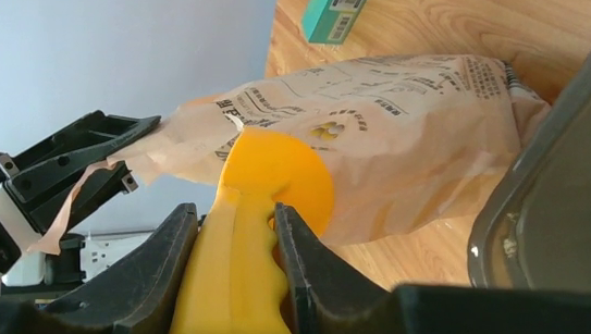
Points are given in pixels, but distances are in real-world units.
The distance of the spot at (384, 270) from the spot at (331, 151) is about 13 inches.
From the lens, the spot at (139, 202) is about 39 inches away.
Of the spot at (20, 67) and the spot at (384, 270), the one nearer the lens is the spot at (384, 270).
Measured from the camera, the spot at (331, 151) is 10 inches away.
Given the spot at (60, 152) and the spot at (177, 71), the farther one from the lens is the spot at (177, 71).
The camera sees the spot at (481, 276) at a depth of 10 inches.
A straight line from the spot at (20, 67) to the spot at (481, 276) would be 31 inches long.
